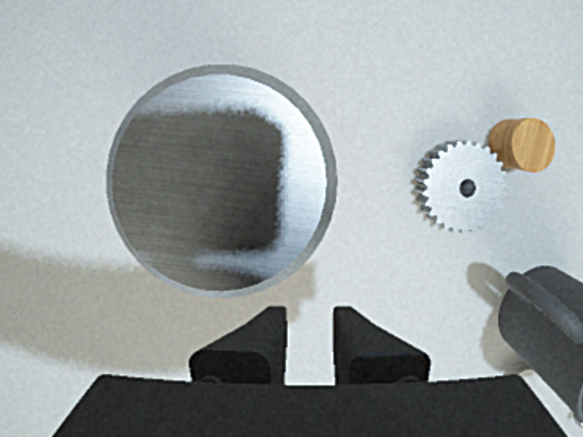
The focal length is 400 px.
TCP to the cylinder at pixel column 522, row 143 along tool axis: 9.2 cm
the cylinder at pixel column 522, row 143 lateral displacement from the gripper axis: Right: 11.8 cm
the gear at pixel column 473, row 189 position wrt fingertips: Right: 9.4 cm, then up: 3.1 cm, then forward: 10.4 cm
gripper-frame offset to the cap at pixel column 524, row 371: Right: 15.6 cm, then down: 9.9 cm, then forward: 10.9 cm
